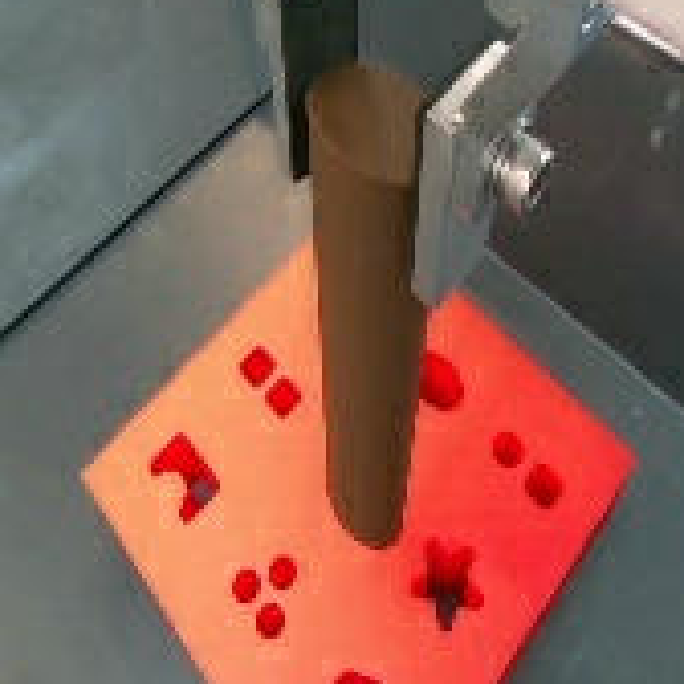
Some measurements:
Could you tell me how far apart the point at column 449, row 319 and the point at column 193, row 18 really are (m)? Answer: 0.319 meters
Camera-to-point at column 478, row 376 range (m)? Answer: 0.386 meters
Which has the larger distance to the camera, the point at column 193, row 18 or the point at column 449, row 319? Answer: The point at column 193, row 18
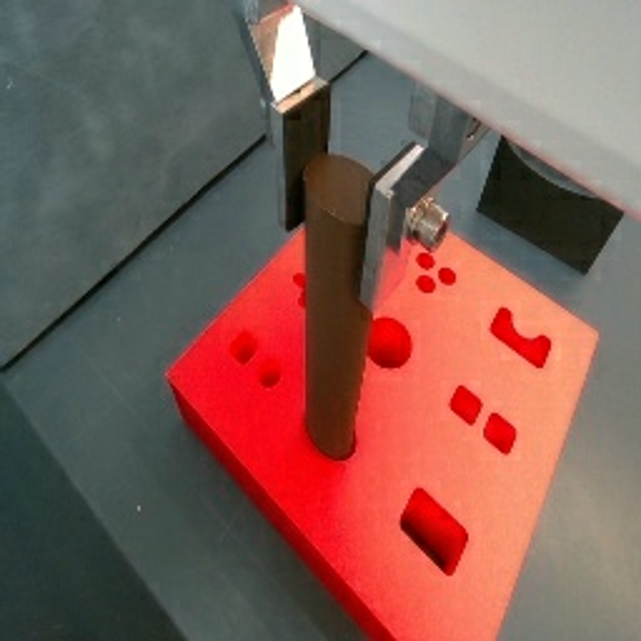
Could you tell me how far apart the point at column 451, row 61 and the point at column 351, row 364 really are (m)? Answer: 0.133 meters
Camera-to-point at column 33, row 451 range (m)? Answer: 0.274 meters
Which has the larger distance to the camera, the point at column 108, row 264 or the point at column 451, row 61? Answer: The point at column 108, row 264
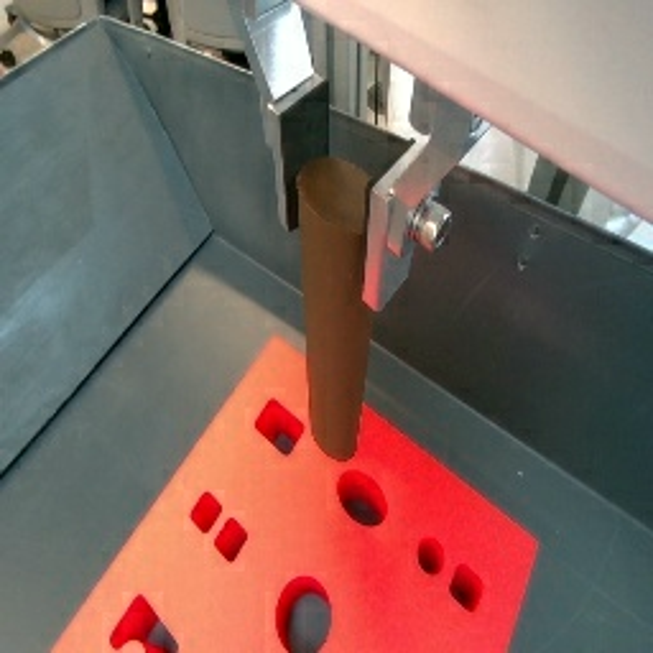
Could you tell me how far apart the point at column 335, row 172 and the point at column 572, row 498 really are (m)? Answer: 0.302 meters
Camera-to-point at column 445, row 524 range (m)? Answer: 0.269 meters
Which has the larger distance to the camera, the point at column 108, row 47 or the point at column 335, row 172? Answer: The point at column 108, row 47
